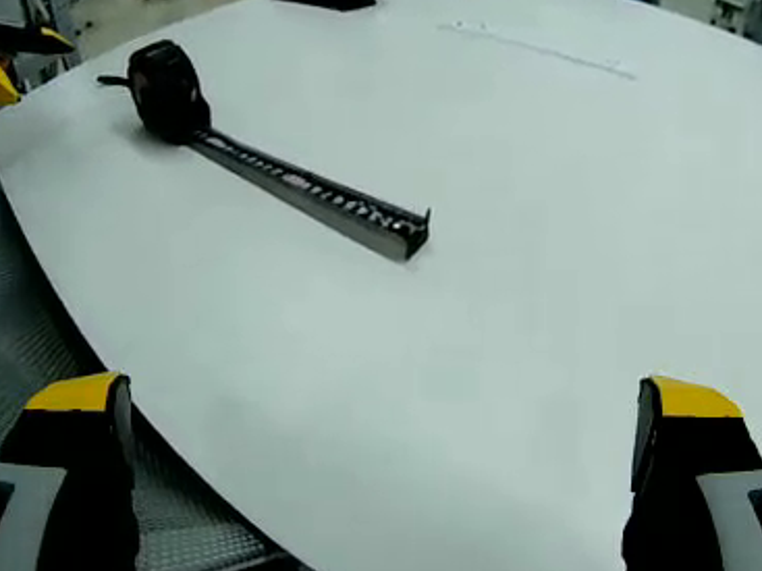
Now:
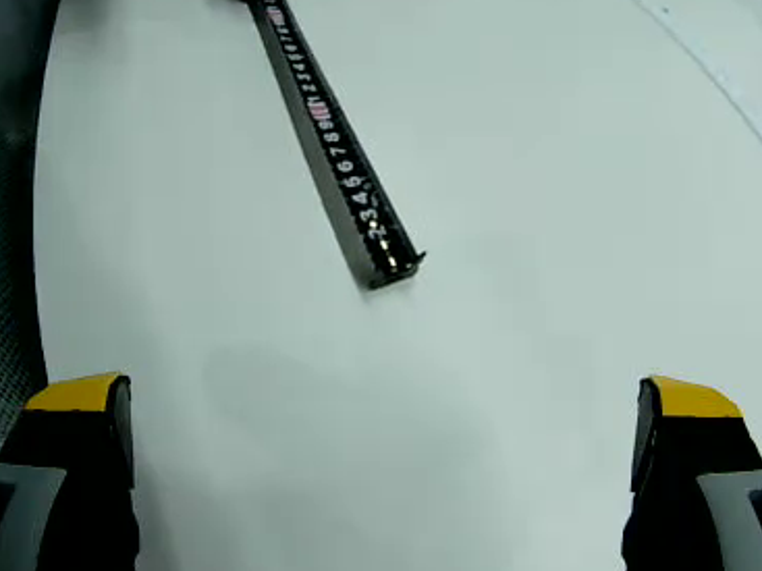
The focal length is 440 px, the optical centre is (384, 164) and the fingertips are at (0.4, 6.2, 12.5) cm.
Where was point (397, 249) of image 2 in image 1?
[409, 222]
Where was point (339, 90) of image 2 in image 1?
[300, 164]
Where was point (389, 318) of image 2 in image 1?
[429, 269]
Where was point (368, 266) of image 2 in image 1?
[399, 246]
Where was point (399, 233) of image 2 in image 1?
[403, 214]
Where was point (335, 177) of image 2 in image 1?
[334, 209]
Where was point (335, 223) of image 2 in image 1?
[349, 234]
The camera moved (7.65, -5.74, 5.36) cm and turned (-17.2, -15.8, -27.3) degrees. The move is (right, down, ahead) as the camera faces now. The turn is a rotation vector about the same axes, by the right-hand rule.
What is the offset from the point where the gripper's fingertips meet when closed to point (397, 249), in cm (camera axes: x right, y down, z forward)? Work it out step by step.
Same point in image 1: (409, 222)
Lens distortion: small
Without the rotation = (409, 222) rotated by (17.2, 15.8, 27.3) degrees = (533, 128)
Disparity in x = 533 - 397 = 136 px
Pixels from centre = 533 - 384 = 149 px
Depth = (focal length · move right - pixels from centre · move ahead) / disparity = (440 · 7.65 - 149 · 5.36) / 136 = (3366 - 798.64) / 136 = 2567.36 / 136 = 18.9 cm
Right of the camera = (x - centre x) · depth / focal length = (397 - 384) · 18.9 / 440 = 0.6 cm
Down from the camera = (y - centre y) · depth / focal length = (249 - 164) · 18.9 / 440 = 3.7 cm
Offset = (right, down, depth) - fingertips = (0.6, 3.7, 18.9) - (0.4, 6.2, 12.5) = (0.2, -2.5, 6.4) cm
Would the fingertips close on that exact spot? no
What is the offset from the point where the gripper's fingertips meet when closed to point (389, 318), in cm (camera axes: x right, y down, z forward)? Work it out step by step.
Same point in image 1: (429, 269)
Lens distortion: small
Without the rotation = (429, 269) rotated by (17.2, 15.8, 27.3) degrees = (526, 179)
Disparity in y = 179 - 318 = -139 px
Pixels from centre = 179 - 164 = 15 px
Depth = (focal length · move down - pixels from centre · move ahead) / disparity = (440 · (-5.74) - 15 · 5.36) / (-139) = (-2525.6 - 80.4) / (-139) = -2606 / (-139) = 18.7 cm
Right of the camera ≈ 0.2 cm
Down from the camera ≈ 6.9 cm
Offset = (right, down, depth) - fingertips = (0.2, 6.9, 18.7) - (0.4, 6.2, 12.5) = (-0.2, 0.7, 6.2) cm
Would the fingertips close on that exact spot? no
